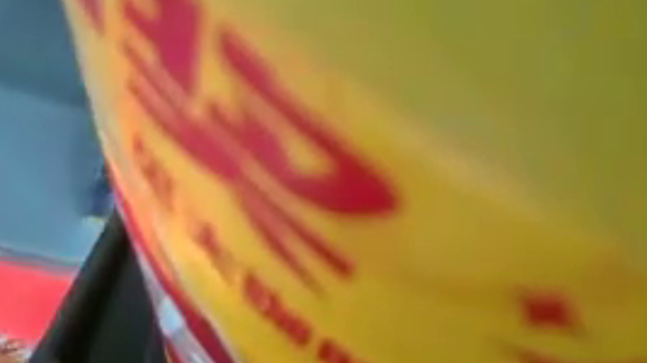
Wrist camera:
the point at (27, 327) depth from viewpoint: 16.2 inches
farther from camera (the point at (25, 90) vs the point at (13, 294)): The point at (25, 90)
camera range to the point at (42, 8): 21.3 inches
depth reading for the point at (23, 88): 19.2 inches
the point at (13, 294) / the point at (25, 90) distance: 5.5 inches
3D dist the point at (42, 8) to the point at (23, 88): 3.2 inches
